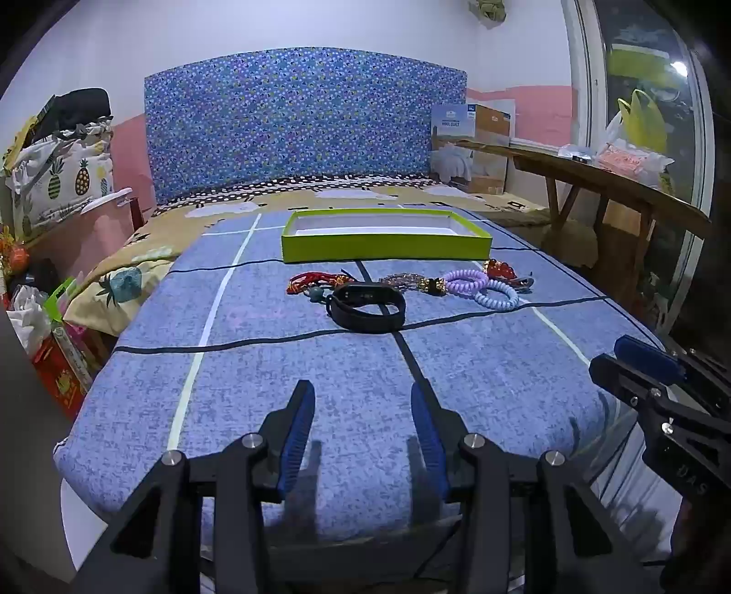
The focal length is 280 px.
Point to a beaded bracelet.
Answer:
[405, 281]

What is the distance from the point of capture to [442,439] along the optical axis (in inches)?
3.12

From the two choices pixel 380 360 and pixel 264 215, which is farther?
pixel 264 215

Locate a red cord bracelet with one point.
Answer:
(313, 280)

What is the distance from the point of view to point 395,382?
17.5cm

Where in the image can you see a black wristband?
(368,307)

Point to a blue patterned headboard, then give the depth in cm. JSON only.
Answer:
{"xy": [293, 124], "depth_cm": 124.4}

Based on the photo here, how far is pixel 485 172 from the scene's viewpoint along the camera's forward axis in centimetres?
130.4

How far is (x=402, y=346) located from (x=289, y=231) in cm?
26.2

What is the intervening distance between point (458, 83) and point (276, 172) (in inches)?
52.73

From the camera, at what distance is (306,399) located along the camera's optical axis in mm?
107

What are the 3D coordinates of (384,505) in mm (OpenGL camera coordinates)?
(11, -91, -112)

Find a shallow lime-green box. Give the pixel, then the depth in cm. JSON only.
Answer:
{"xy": [386, 245], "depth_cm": 33.7}

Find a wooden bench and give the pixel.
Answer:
[608,183]

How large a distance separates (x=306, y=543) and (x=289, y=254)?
0.982ft

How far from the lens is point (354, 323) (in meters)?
0.22

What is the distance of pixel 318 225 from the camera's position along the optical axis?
0.46m

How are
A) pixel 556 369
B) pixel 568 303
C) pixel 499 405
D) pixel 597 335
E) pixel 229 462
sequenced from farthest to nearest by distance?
pixel 568 303
pixel 597 335
pixel 556 369
pixel 499 405
pixel 229 462

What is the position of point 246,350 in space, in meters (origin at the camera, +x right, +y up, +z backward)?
(-0.086, -0.027, -0.197)

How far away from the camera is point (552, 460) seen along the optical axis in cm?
6.2

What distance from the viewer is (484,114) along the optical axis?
1094 mm

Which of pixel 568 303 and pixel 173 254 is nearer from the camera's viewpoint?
pixel 568 303

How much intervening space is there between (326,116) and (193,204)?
2.804 ft
